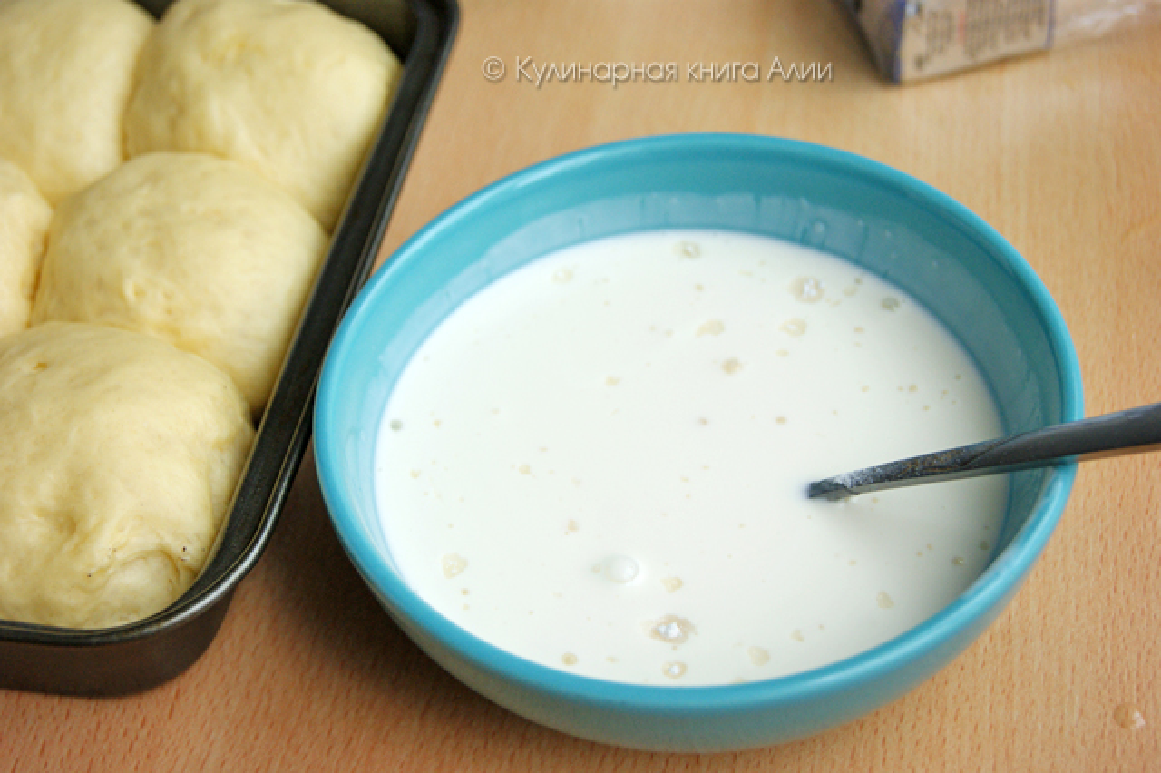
Query: Let me know whether the raw dough bun seen at (185, 262) exceeds 10 cm in width. True or false?
Result: False.
Query: Teleop here, how wide is the bowl rim so I can set the jaws in cm? No need to be exact.
Result: Around 14 cm across.
Query: The bowl rim or the raw dough bun seen at (185, 262): which one is farther away from the camera?
Result: The raw dough bun, it's more distant.
